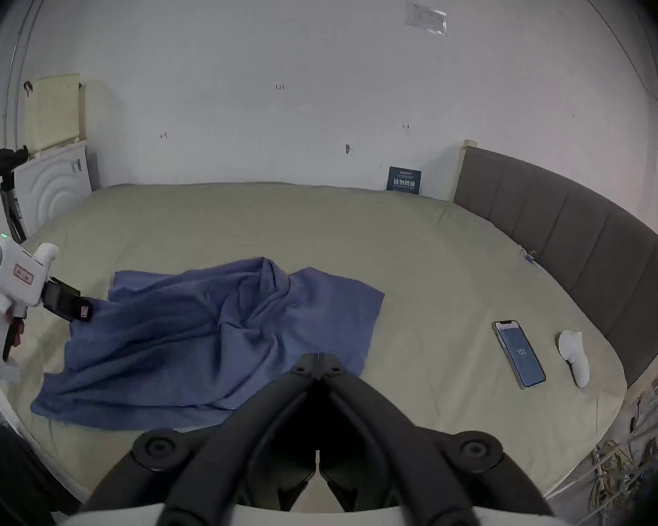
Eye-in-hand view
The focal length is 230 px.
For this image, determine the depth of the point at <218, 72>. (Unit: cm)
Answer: 73.8 centimetres
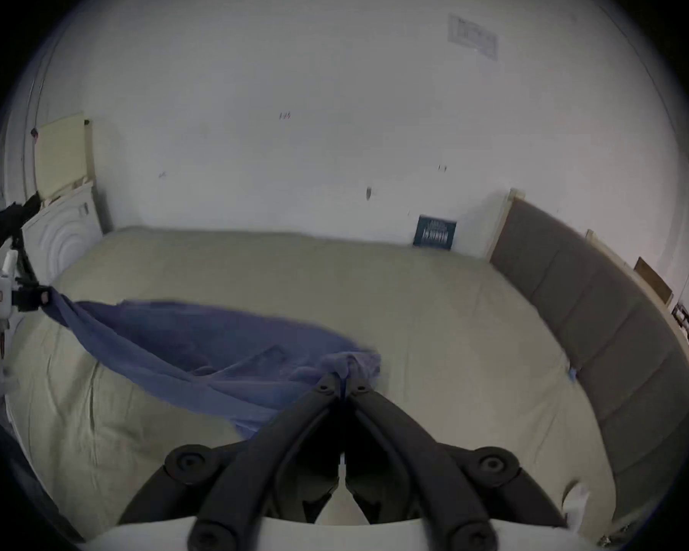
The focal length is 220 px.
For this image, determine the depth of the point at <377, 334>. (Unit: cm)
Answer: 44.0 centimetres
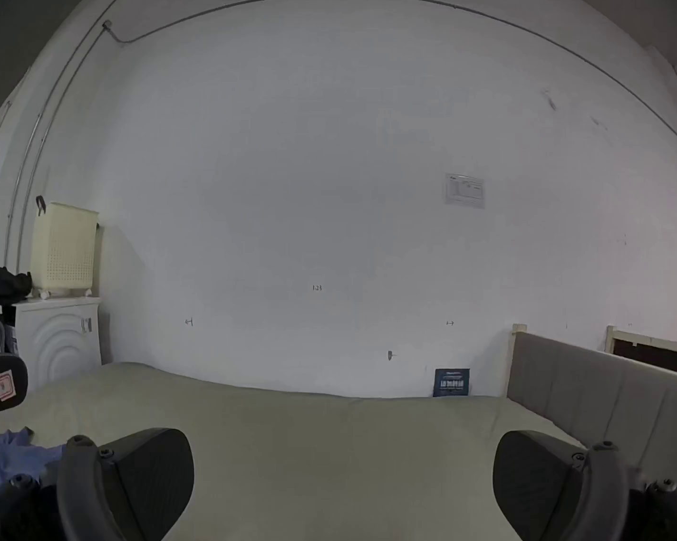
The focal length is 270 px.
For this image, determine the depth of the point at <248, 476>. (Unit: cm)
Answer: 48.4 centimetres
